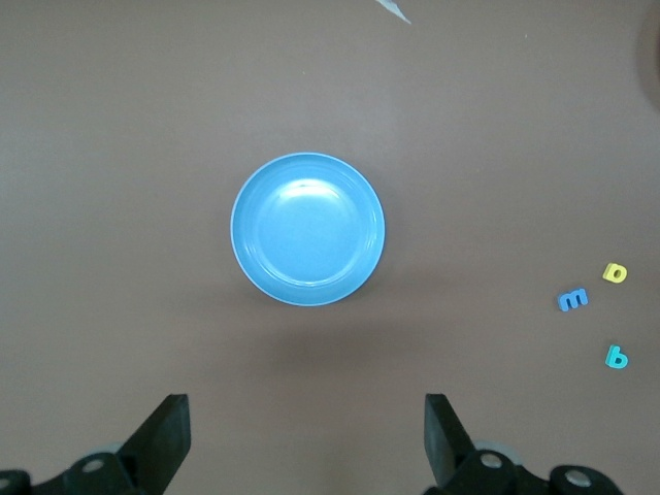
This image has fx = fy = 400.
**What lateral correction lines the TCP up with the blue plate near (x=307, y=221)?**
left 24 millimetres

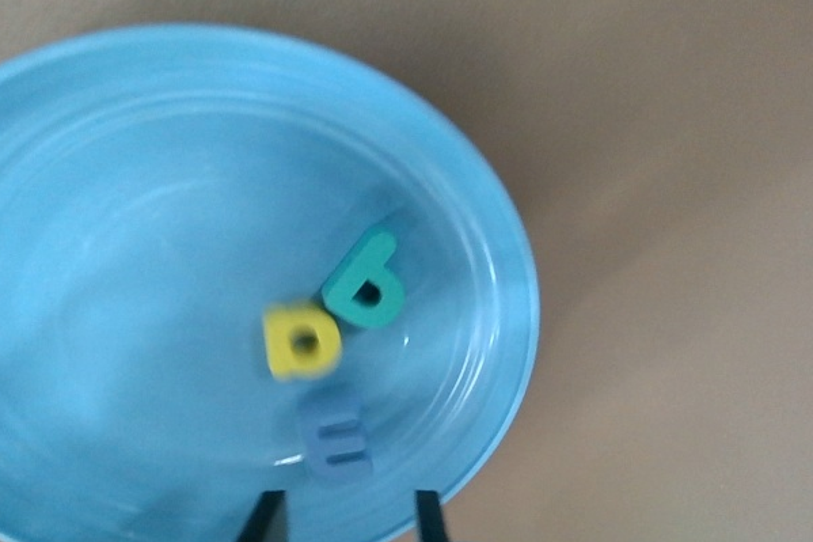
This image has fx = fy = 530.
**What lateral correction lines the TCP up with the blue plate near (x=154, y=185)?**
left 56 millimetres

